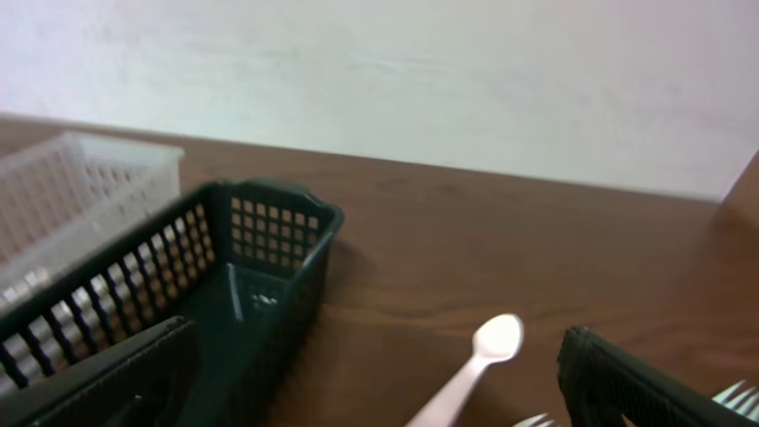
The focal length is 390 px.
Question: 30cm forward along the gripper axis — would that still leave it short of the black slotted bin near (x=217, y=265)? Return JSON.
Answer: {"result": false}

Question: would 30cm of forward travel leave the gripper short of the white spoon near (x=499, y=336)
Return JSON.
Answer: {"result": false}

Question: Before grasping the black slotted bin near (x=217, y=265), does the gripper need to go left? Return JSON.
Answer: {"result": true}

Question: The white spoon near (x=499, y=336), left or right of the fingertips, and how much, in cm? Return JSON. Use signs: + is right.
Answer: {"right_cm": 10}

